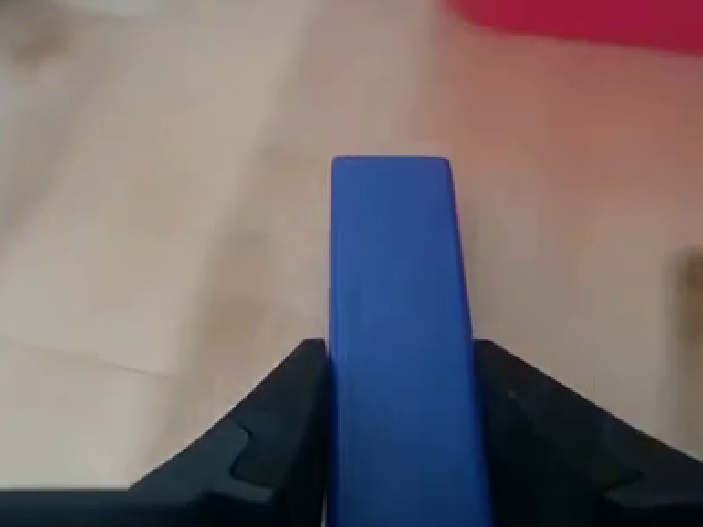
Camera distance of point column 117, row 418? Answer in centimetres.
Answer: From the lens, point column 117, row 418 is about 11.2 centimetres away.
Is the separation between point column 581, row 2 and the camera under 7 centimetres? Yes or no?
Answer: No.
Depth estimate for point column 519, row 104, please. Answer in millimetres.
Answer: Point column 519, row 104 is at a depth of 146 millimetres.
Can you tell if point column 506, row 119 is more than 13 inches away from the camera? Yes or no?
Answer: No.
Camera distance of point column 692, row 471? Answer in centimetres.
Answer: Along the camera's viewing axis, point column 692, row 471 is 6.2 centimetres out.
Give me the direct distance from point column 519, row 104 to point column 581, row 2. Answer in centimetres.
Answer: Straight-line distance, point column 519, row 104 to point column 581, row 2: 2.6 centimetres.
